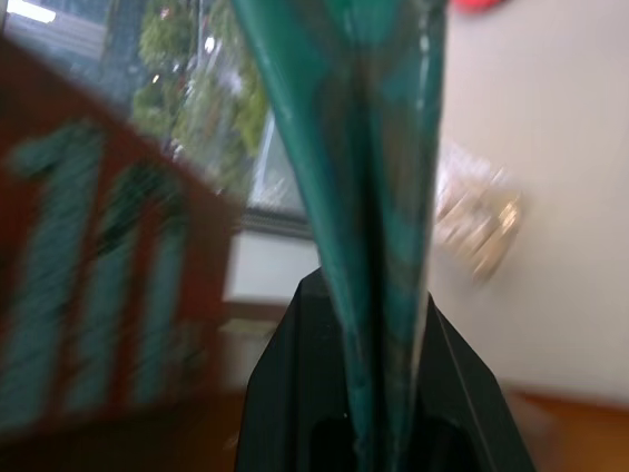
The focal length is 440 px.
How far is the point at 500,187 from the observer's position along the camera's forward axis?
402mm

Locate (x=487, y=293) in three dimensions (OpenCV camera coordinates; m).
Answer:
(0.159, 0.053, 0.403)

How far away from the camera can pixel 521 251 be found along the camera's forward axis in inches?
15.01

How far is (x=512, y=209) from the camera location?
1.278 ft

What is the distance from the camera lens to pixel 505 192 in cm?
39.7

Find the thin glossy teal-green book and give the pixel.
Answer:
[374,144]

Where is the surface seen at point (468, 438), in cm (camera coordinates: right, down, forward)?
(2.1, 2.7, 5.8)

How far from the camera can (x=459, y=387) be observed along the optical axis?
0.210 feet

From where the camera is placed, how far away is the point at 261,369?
67 mm

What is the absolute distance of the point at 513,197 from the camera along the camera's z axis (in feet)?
1.282

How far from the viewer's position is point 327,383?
60mm
